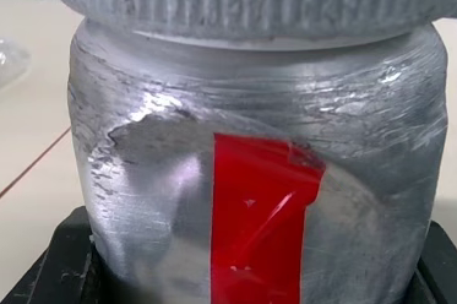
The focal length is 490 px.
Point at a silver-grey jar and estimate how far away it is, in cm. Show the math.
Location: (250, 247)
Opposite edges: (80, 175), (436, 175)
Size in the image = 436 - 80 = 356 px
True size: about 4.6 cm
Depth = focal length * true size / size in the image = 490 * 4.6 / 356 = 6.3 cm
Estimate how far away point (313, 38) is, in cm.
5.1
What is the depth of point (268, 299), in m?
0.060
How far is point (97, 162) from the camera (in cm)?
6.2
